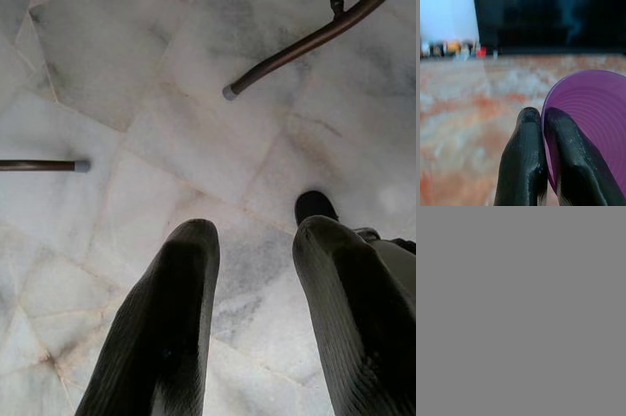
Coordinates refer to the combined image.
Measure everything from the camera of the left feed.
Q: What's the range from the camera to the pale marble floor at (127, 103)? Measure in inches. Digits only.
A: 28.0
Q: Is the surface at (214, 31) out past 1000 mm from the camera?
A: no
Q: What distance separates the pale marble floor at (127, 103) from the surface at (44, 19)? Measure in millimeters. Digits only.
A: 271
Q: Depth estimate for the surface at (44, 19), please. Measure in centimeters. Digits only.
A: 76.4
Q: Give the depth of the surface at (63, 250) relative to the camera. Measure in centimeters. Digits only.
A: 76.8
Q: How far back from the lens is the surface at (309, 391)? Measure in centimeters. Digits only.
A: 64.9
